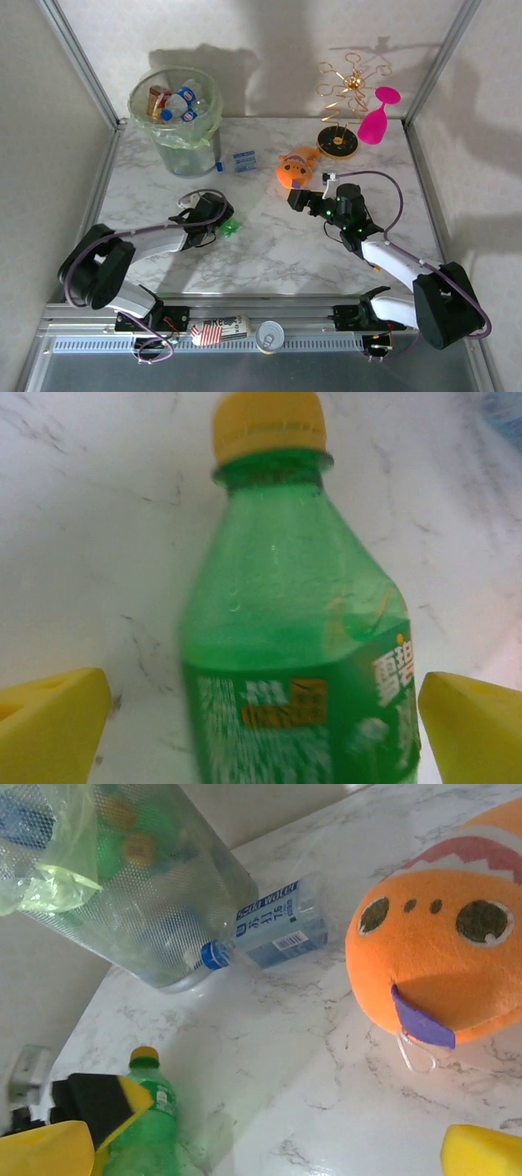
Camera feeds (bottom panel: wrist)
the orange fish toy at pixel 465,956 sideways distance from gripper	Right 4 inches
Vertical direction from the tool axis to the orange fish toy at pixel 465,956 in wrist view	Up
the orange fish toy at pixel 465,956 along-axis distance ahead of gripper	3 inches
